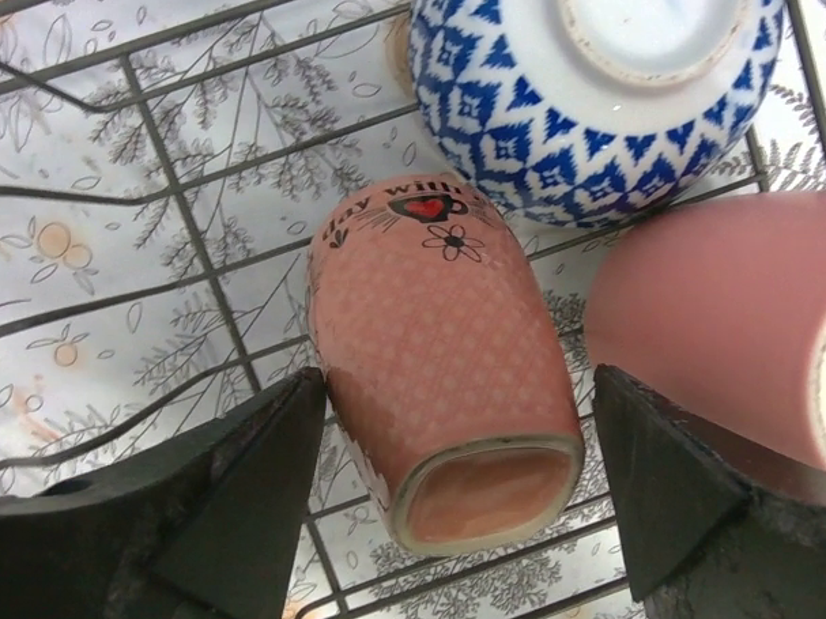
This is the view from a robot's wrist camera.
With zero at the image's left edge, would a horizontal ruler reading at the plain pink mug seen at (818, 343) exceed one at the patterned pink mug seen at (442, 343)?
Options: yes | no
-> yes
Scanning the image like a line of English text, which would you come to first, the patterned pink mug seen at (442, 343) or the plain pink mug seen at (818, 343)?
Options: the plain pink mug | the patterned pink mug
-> the patterned pink mug
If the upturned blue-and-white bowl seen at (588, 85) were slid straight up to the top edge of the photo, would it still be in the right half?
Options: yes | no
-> yes
